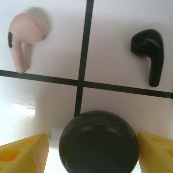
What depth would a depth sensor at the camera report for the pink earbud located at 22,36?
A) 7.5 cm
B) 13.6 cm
A
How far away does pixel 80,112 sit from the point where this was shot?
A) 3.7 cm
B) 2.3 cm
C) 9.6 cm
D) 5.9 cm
C
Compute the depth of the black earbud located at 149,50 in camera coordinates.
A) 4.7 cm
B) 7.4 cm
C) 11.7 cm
B
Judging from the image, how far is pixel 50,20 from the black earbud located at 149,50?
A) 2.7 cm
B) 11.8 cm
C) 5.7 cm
C
